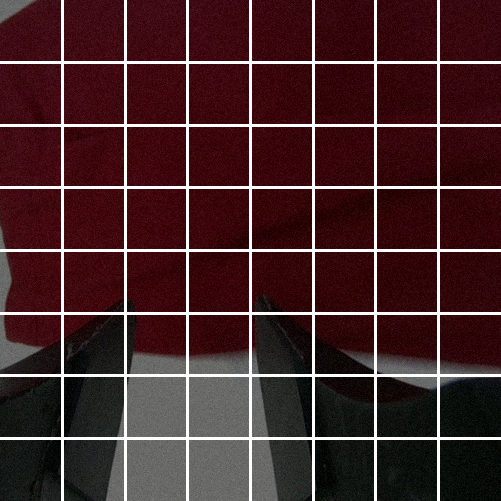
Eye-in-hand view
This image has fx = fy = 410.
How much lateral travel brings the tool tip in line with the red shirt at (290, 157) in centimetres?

Right 4.3 cm

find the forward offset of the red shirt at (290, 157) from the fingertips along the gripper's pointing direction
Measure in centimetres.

About 7.2 cm

